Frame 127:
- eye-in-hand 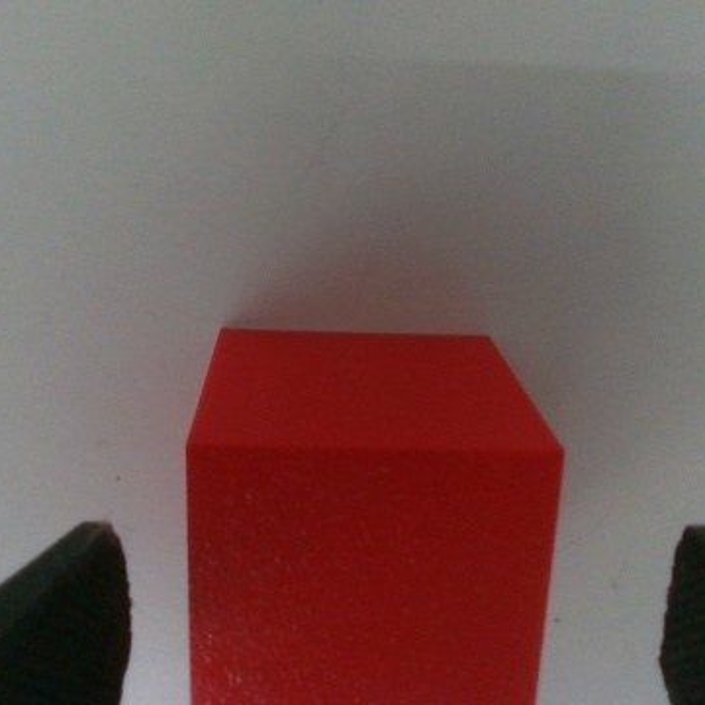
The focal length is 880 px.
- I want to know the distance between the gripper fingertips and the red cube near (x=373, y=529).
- approx. 0.013 metres
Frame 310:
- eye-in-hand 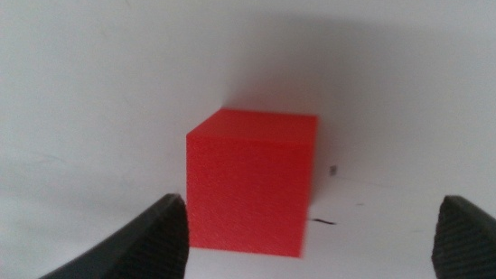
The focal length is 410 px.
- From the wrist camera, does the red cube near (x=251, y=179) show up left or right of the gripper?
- left
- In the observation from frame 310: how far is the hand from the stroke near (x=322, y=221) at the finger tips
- approx. 0.090 metres
